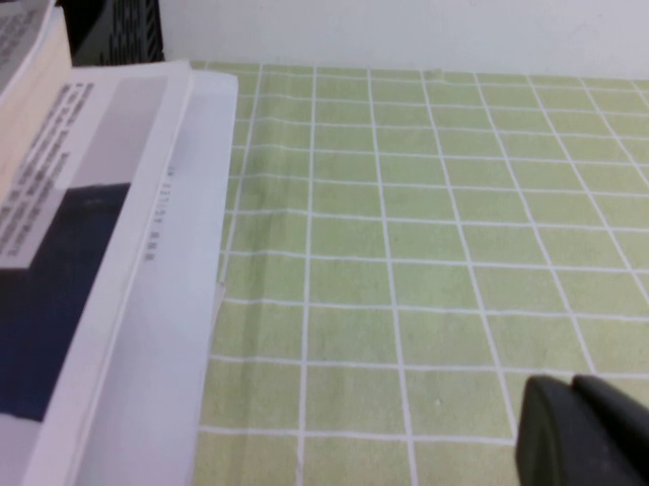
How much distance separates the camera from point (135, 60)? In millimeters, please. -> 414 millimeters.
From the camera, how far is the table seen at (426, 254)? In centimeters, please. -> 33.4 centimeters.
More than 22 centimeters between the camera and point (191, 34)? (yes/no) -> Yes.
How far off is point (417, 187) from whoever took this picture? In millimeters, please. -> 378 millimeters.
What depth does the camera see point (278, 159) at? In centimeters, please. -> 39.5 centimeters.
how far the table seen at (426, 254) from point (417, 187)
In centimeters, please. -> 6.0 centimeters.
